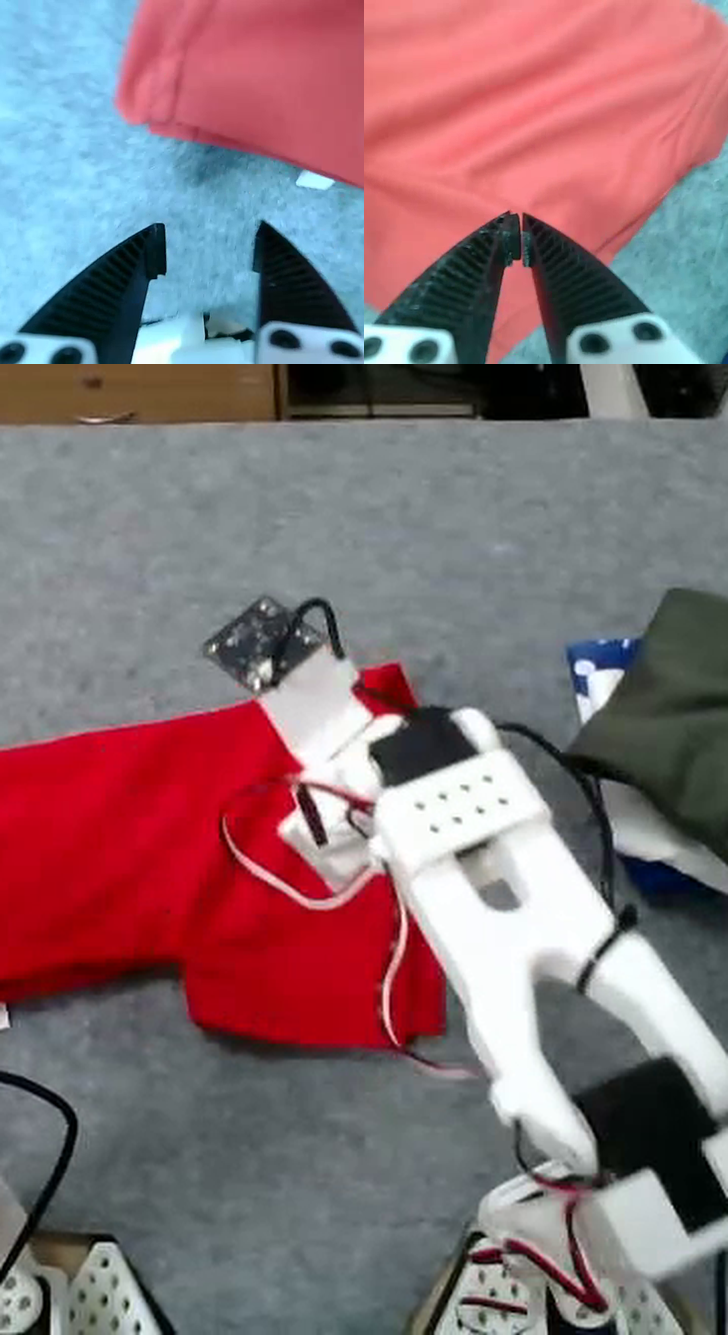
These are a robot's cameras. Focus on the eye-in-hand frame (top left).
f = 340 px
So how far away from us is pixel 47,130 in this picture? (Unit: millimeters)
The depth is 140 millimeters.
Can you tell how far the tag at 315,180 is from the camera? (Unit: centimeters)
Its depth is about 15.8 centimeters.
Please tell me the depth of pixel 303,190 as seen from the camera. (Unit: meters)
Estimated at 0.167 meters.
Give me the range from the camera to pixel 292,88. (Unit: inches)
About 5.1 inches from the camera.
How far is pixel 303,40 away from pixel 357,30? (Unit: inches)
They're about 0.7 inches apart.
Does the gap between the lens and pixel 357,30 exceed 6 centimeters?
Yep
